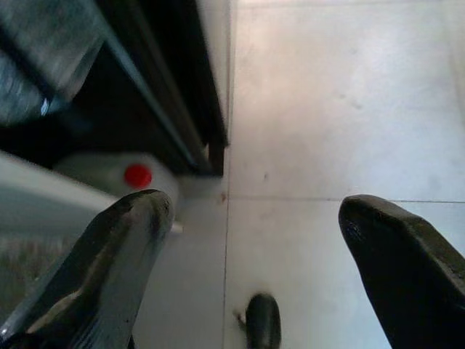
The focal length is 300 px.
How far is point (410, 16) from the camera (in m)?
0.79
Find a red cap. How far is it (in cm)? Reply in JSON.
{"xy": [138, 174], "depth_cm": 46.7}
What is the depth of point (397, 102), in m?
0.72
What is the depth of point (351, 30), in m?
0.78
